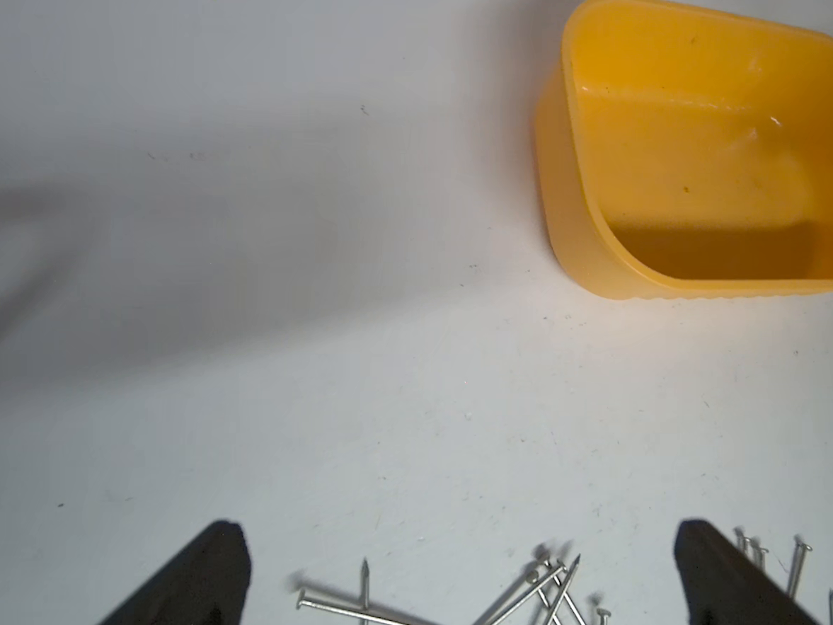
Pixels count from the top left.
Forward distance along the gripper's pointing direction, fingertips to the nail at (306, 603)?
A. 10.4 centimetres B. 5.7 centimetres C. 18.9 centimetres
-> B
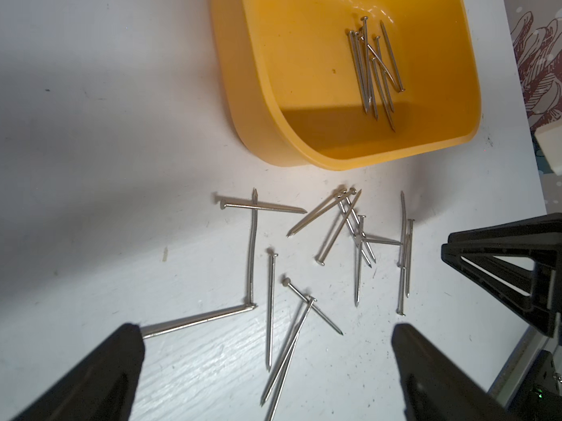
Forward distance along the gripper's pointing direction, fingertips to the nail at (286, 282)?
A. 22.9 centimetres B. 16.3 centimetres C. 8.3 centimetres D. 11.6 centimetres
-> C
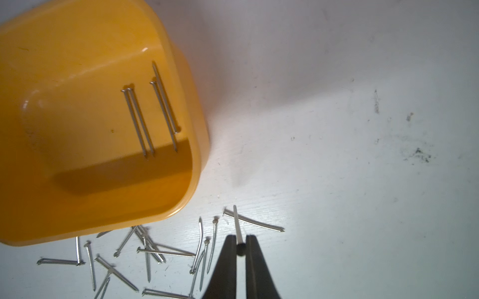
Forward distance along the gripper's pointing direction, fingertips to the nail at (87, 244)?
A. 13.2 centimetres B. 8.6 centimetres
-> B
